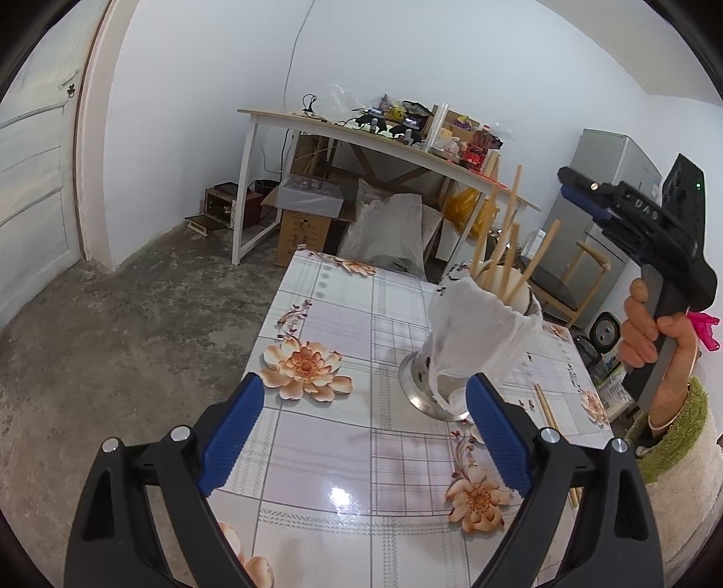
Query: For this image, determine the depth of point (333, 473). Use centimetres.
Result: 22.6 cm.
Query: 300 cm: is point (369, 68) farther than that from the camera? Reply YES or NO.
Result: NO.
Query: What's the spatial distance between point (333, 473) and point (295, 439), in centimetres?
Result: 5.0 cm.
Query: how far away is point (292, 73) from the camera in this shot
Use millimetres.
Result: 1659 mm.
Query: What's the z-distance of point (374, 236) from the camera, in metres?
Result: 1.463 m.
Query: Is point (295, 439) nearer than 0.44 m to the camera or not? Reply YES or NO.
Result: YES.
